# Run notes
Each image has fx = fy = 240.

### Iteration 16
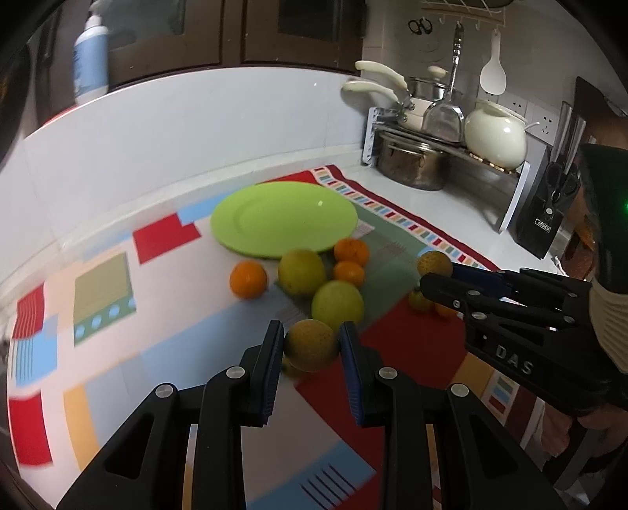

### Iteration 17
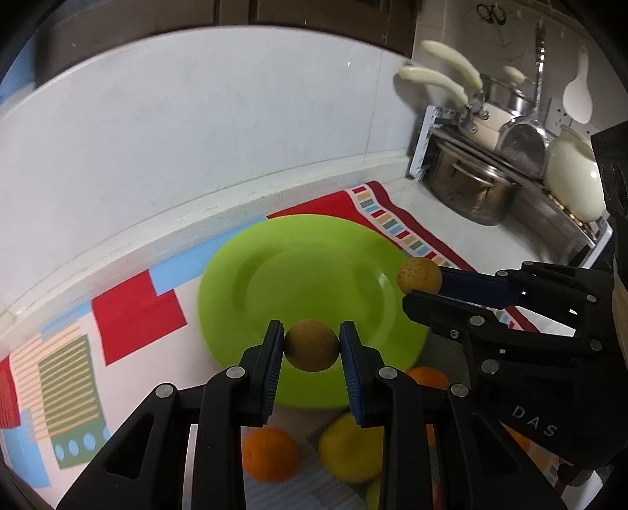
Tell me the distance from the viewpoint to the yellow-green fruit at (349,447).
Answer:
~11.0 cm
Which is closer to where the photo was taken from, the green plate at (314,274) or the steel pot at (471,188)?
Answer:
the green plate
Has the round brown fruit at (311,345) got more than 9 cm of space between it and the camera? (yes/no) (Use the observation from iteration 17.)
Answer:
yes
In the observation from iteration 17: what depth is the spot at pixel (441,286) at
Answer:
~13.4 cm
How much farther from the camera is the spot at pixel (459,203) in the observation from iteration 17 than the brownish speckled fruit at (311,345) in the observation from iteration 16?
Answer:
26.2 cm
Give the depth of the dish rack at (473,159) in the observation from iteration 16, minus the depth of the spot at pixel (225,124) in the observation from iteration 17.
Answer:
17.1 cm
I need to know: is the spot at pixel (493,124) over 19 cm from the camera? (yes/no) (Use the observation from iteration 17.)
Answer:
yes
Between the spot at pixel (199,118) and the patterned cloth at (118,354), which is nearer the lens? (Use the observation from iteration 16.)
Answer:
the patterned cloth at (118,354)
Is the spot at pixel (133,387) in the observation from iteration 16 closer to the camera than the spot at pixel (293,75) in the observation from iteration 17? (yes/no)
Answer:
yes
